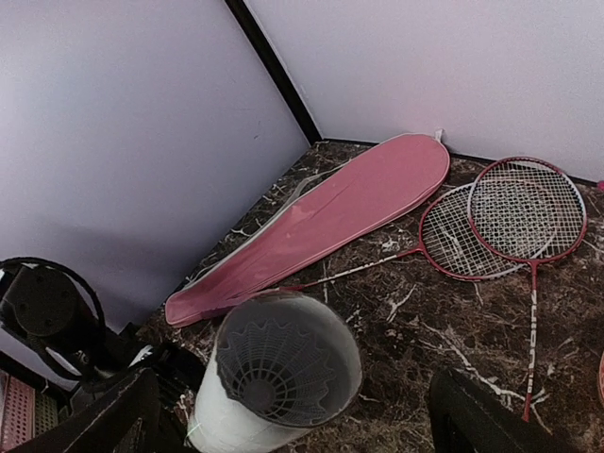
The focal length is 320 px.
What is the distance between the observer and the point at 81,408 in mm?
584

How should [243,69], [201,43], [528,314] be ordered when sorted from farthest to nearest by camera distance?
[243,69] → [201,43] → [528,314]

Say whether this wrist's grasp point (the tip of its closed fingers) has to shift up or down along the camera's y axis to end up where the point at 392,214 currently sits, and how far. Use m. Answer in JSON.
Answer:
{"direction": "up", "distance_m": 0.074}

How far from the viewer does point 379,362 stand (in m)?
0.396

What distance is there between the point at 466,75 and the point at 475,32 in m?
0.086

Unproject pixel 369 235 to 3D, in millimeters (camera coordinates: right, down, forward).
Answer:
(135, 15, 561)

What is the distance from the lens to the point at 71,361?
23.5 cm

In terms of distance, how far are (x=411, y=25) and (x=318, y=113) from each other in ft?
1.362

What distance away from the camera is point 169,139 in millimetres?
689

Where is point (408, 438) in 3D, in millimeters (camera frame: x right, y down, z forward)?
(135, 248, 309)

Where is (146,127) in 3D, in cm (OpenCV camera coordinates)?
(-32.5, -22.0, 64.6)

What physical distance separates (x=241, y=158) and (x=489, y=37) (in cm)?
63.4

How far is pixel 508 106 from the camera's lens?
44.8 cm

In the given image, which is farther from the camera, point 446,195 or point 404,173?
point 404,173

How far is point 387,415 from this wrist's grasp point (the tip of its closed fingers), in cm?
32.7

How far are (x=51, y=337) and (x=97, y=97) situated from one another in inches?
22.02

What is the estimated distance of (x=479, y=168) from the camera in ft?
1.762

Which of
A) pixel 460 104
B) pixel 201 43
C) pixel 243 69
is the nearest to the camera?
pixel 460 104

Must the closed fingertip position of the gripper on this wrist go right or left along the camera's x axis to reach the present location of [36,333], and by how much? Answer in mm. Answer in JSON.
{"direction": "left", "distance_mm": 196}

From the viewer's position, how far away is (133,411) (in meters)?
0.077

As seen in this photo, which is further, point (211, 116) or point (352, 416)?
point (211, 116)

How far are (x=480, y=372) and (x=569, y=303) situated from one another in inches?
5.98

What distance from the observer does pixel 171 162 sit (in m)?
0.705

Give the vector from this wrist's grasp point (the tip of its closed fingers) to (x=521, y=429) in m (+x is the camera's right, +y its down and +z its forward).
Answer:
(0.053, -0.004, -0.041)

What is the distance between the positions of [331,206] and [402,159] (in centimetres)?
17.8

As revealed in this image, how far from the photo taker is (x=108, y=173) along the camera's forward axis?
2.024 ft
